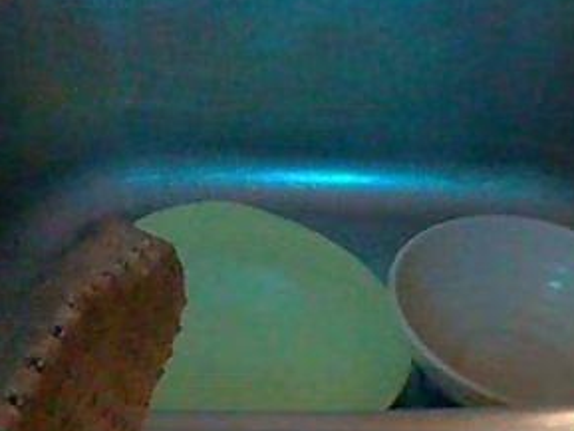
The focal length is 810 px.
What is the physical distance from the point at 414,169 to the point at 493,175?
2.18 inches

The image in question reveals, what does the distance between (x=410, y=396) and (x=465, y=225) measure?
0.372 ft

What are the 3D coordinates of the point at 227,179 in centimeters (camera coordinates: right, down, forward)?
(-4.2, -2.6, 57.2)

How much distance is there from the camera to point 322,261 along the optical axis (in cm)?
50.5

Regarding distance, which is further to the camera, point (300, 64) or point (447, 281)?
point (300, 64)

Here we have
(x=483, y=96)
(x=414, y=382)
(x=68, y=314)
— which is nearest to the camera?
(x=68, y=314)

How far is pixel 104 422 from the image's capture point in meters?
0.083

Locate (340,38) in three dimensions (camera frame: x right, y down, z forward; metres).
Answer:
(0.035, -0.116, 0.519)

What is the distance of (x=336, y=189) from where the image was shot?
55.9 centimetres

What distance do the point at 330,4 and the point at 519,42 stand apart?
0.405 ft

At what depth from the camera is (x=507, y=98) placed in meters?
0.511

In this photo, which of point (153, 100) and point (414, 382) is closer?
point (414, 382)

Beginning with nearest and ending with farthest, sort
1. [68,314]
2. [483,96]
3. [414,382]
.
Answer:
[68,314], [414,382], [483,96]

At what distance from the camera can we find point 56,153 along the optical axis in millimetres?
554

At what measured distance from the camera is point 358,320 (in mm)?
462

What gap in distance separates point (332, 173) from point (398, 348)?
0.534ft

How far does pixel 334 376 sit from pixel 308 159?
0.185 metres

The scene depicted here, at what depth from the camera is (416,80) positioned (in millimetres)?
522

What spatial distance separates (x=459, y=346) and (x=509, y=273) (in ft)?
0.199

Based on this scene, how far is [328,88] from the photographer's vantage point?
53.8 cm

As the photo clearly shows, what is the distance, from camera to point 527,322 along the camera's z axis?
432 millimetres

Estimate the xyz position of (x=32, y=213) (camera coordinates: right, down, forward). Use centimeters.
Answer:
(-16.6, -0.2, 54.7)

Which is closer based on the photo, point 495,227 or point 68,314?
point 68,314
